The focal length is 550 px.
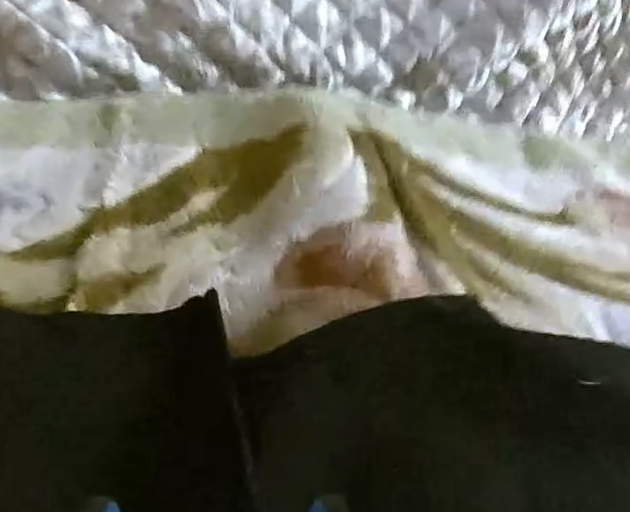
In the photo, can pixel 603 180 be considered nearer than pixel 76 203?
No

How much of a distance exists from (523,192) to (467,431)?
24.0cm

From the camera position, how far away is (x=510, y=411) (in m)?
0.164

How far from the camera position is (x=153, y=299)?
0.210 m

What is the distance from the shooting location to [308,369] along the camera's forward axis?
6.86 inches

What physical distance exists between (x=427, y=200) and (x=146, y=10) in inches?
9.14

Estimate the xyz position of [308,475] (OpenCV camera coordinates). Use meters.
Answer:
(-0.001, 0.059, 0.139)

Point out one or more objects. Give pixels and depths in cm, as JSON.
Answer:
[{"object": "floral blanket", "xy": [129, 201], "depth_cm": 25.7}, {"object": "black pants", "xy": [484, 467], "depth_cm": 14.8}]

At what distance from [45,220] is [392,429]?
0.181 meters

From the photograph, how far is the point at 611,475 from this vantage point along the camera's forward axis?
15.1 centimetres

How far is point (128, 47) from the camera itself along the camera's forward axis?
35.8 centimetres

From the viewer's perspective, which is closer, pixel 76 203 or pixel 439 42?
pixel 76 203

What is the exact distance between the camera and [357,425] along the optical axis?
15.9cm

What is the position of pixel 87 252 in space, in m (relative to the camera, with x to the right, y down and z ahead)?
(-0.098, -0.004, 0.222)

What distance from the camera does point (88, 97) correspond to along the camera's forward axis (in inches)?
14.25

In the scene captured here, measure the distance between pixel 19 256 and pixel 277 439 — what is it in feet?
0.476

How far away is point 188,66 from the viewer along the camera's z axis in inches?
14.98

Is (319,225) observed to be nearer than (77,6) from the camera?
Yes
